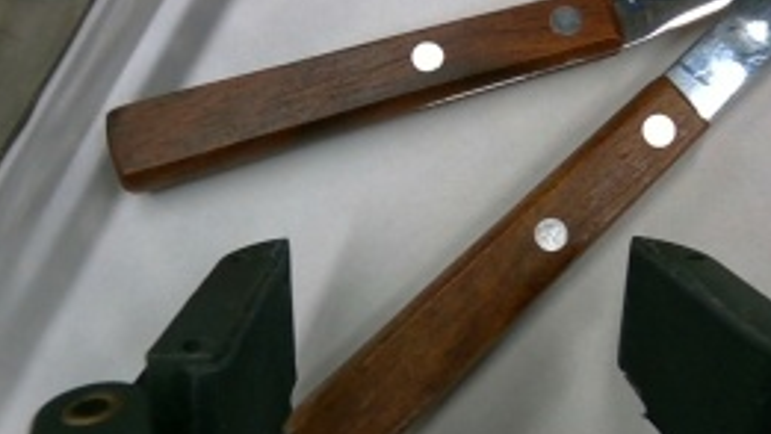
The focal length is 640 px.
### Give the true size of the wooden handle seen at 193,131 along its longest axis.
9.6 cm

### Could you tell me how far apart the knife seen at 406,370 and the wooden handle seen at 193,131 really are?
5.8 cm

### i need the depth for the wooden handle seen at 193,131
11.8 cm

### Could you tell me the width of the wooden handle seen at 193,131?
1.3 cm

